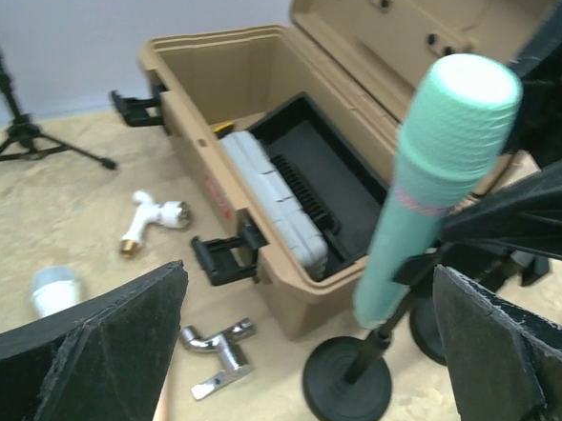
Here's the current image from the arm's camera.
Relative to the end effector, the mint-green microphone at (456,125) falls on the right.
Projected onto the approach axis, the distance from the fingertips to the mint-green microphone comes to 47 mm.
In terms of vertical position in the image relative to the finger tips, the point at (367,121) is further up.
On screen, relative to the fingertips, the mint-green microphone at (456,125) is higher.
